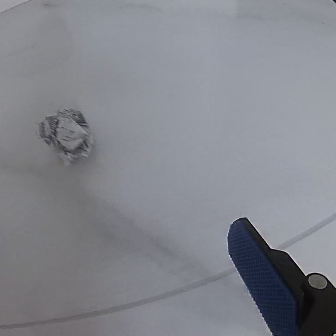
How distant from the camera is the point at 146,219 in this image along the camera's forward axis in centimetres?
27.1

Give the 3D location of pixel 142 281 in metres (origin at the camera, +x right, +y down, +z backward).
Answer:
(-0.019, 0.103, -0.241)

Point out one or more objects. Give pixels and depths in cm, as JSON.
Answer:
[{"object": "round white table", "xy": [204, 116], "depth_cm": 32.7}]

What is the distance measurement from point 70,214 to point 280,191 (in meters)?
0.216

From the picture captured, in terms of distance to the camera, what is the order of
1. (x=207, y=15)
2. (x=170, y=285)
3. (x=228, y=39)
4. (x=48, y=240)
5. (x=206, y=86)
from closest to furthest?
1. (x=170, y=285)
2. (x=48, y=240)
3. (x=206, y=86)
4. (x=228, y=39)
5. (x=207, y=15)

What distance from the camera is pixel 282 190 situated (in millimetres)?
276

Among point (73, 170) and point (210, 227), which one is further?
point (73, 170)

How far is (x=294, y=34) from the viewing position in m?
0.398

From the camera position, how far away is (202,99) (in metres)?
0.340

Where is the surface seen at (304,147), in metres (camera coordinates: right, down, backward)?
(0.158, -0.019, -0.297)

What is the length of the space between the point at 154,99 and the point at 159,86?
23 mm

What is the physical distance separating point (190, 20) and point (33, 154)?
0.330 metres

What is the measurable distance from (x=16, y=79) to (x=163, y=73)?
238mm

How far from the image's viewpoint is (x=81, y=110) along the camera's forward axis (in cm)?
34.4

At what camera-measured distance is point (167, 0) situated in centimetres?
47.0

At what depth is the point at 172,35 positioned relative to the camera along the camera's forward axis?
0.411 m

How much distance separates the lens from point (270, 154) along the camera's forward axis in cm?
29.6
